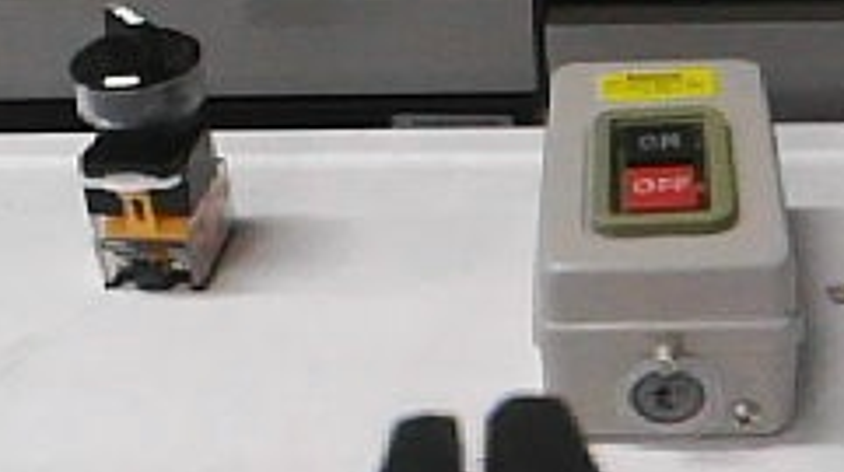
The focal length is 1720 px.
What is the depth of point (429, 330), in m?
0.446
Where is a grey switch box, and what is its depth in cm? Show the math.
Position in the image: (670, 239)
Edges: (537, 251), (796, 251)
Size in the image = 796 − 537 = 259 px
True size ≈ 5.7 cm
Depth = focal length × true size / size in the image = 1720 × 5.7 / 259 = 37.9 cm
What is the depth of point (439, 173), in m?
0.517
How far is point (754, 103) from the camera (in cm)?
43.7
